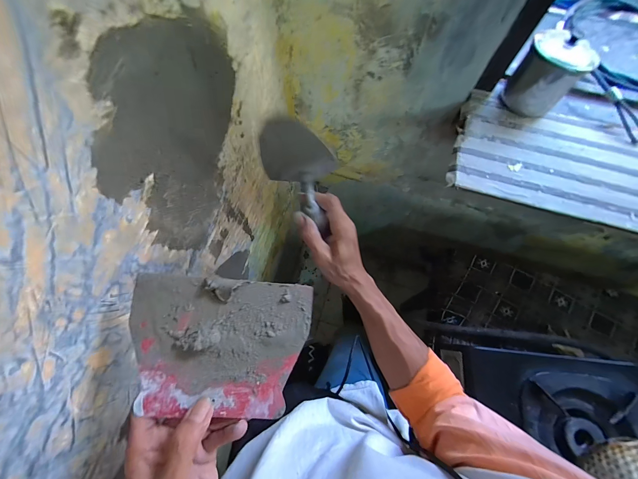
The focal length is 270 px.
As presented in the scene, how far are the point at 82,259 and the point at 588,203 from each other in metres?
0.730

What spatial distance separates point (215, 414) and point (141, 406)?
0.068 meters

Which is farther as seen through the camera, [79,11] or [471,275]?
[471,275]

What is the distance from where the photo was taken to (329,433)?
0.398 metres

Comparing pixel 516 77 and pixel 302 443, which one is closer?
pixel 302 443

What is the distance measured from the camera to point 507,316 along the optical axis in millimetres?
676

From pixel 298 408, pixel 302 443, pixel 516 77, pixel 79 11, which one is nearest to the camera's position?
pixel 79 11

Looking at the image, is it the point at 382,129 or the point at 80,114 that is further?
the point at 382,129

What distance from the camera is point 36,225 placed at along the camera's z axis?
20.8 centimetres

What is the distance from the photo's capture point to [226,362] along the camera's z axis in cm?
27.1

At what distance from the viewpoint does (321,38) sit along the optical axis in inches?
20.36

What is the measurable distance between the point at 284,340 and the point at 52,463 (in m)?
0.267

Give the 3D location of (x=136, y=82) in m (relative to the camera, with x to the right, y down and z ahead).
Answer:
(-0.171, -0.147, 0.256)

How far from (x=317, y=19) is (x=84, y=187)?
473 millimetres

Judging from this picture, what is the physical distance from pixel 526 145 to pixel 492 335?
1.347 feet

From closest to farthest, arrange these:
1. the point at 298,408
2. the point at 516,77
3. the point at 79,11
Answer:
the point at 79,11
the point at 298,408
the point at 516,77

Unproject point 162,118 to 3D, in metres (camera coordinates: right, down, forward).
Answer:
(-0.171, -0.131, 0.298)

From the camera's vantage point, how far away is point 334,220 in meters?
0.380

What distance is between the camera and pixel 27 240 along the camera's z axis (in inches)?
8.07

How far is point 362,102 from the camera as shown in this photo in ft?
2.031

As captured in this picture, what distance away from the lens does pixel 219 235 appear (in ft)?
1.650

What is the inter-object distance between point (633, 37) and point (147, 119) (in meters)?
0.967

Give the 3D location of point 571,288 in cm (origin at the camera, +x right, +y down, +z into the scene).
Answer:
(64.1, 12.4, 69.3)
